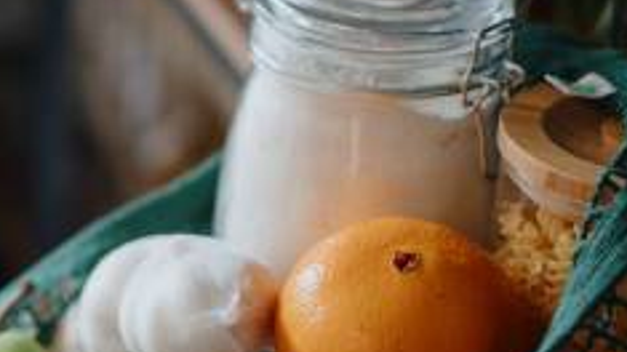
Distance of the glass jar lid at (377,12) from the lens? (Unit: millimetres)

Roughly 983 mm from the viewpoint.

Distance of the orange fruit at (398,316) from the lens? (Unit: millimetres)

Roughly 935 mm from the viewpoint.

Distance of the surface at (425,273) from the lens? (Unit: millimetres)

Roughly 937 mm from the viewpoint.

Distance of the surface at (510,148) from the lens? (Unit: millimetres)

Roughly 974 mm from the viewpoint.

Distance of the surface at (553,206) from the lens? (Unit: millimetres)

Roughly 960 mm from the viewpoint.

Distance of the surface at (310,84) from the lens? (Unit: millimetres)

Roughly 991 mm from the viewpoint.

